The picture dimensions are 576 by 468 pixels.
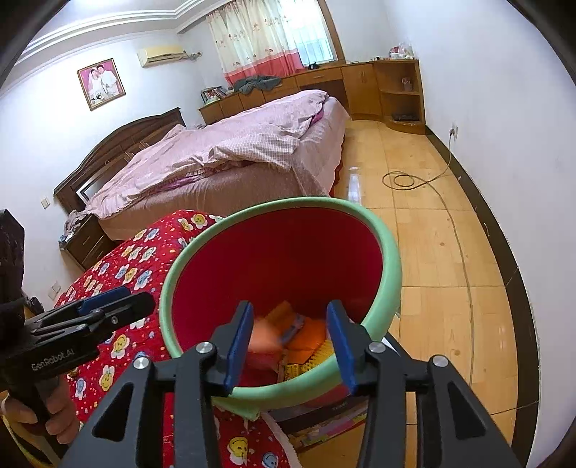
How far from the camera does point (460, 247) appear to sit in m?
0.760

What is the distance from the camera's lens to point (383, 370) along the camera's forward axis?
0.062 metres

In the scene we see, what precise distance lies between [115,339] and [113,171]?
237.5 cm

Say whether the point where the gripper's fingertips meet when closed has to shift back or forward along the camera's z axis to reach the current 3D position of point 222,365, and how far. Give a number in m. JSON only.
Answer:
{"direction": "back", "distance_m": 0.057}

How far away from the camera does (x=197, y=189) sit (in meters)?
0.876

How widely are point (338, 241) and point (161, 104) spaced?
3.288m

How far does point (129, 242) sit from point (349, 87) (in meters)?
2.818

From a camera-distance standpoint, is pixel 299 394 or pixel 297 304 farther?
pixel 297 304

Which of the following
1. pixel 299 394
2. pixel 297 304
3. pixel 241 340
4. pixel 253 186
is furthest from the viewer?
pixel 253 186

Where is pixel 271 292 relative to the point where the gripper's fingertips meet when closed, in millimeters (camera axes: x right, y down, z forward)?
(-30, 34, 241)

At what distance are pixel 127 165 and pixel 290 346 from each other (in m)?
2.370

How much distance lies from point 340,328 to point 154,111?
3.278 meters

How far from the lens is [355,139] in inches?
74.43

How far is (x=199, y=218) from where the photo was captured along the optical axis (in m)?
0.455

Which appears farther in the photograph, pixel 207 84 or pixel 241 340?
pixel 207 84

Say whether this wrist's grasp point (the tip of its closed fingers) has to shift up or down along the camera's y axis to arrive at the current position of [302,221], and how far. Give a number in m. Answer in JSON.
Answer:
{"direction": "up", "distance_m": 0.074}

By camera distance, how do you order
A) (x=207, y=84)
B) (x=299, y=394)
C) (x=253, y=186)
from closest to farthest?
(x=299, y=394) < (x=253, y=186) < (x=207, y=84)

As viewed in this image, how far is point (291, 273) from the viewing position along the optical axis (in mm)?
351

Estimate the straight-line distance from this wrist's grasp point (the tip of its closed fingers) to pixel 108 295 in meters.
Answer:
0.168

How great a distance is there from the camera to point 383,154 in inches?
60.04

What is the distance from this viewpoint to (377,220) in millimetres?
190

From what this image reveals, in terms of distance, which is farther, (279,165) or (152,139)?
(152,139)

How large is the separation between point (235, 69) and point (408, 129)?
264.4cm

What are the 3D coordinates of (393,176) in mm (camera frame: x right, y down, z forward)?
(685, -480, 1272)

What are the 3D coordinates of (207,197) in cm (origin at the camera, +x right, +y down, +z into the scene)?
(-33.8, -22.3, 86.9)

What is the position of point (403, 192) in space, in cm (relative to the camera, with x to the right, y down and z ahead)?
(67.2, -34.1, 113.7)

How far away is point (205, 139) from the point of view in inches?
54.20
